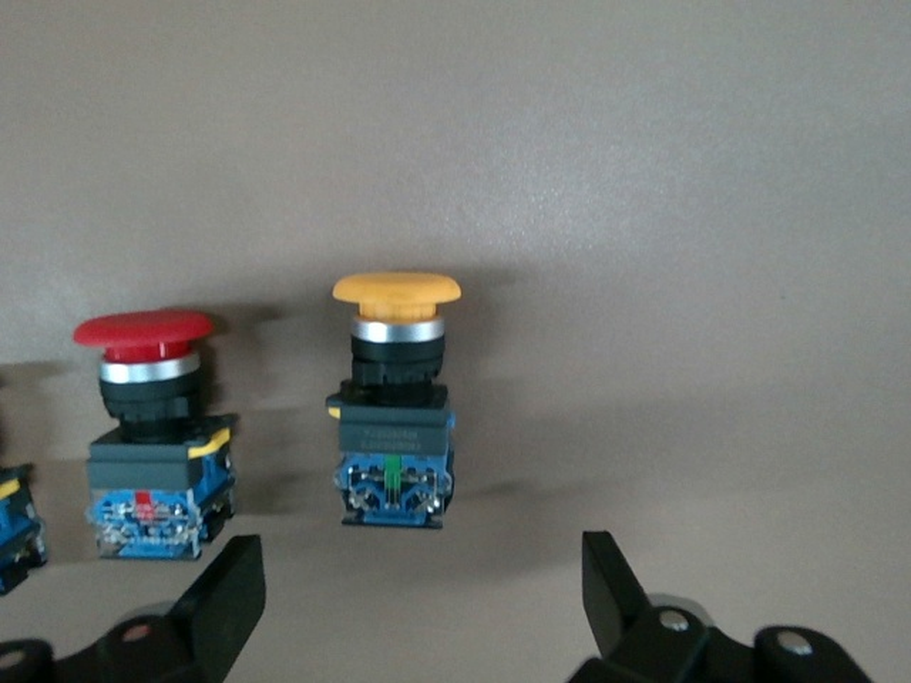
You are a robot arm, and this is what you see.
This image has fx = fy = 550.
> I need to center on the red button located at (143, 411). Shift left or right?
left
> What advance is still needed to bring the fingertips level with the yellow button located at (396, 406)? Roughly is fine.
1cm
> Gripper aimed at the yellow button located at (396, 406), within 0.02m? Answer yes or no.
no
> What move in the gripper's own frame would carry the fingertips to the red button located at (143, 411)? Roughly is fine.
9cm left, then 4cm up, then 1cm forward
